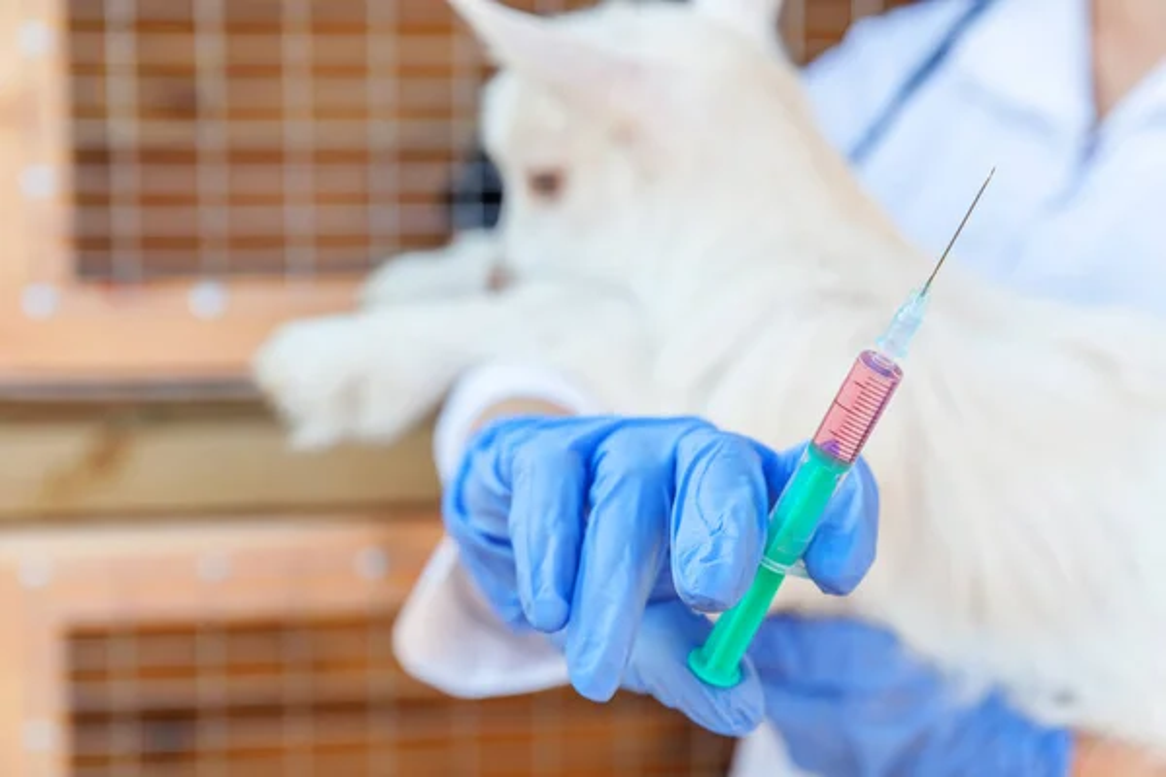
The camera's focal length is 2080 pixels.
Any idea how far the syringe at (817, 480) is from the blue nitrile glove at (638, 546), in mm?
About 49 millimeters.

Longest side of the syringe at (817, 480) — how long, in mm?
Best guess, 143 millimeters.

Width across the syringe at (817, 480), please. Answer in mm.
Probably around 11 millimeters.

